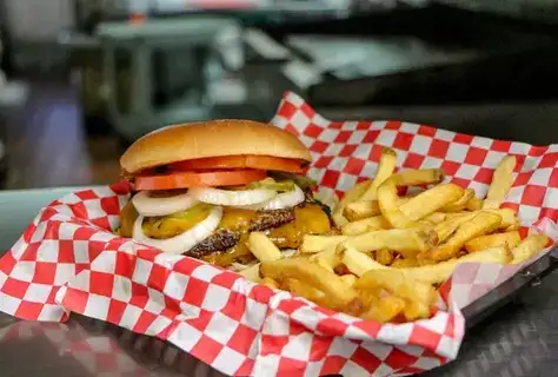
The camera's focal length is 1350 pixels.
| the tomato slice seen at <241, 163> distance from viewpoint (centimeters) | 80.0 |
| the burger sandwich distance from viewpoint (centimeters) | 78.5 |
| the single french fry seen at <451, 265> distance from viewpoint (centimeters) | 69.6 |
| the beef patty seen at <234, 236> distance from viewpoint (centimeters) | 77.9 |
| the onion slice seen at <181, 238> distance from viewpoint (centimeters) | 77.4 |
